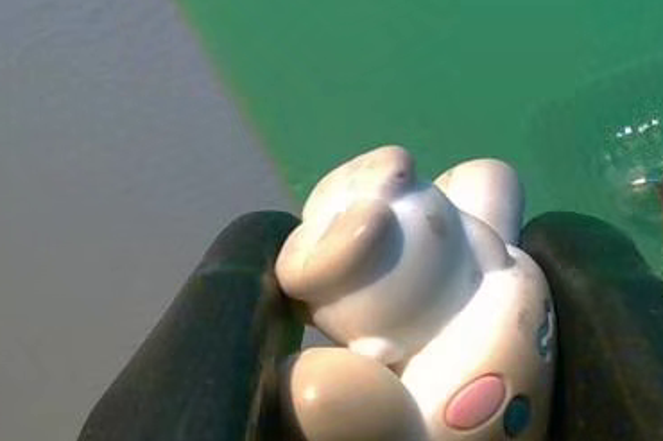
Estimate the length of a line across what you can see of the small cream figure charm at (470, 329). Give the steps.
Real size ≈ 2.4 cm
Edges: (325, 335), (554, 326)
Apparent size = √((554 - 325)² + (335 - 326)²) = 229 px
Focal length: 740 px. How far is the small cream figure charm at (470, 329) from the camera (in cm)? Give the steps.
Distance from the camera = focal length × real size / apparent size = 740 × 2.4 / 229 = 7.8 cm
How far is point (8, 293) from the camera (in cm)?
28.2
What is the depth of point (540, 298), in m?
0.08
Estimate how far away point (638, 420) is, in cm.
6.1
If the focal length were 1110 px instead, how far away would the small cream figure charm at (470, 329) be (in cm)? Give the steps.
Distance from the camera = focal length × real size / apparent size = 1110 × 2.4 / 229 = 11.6 cm
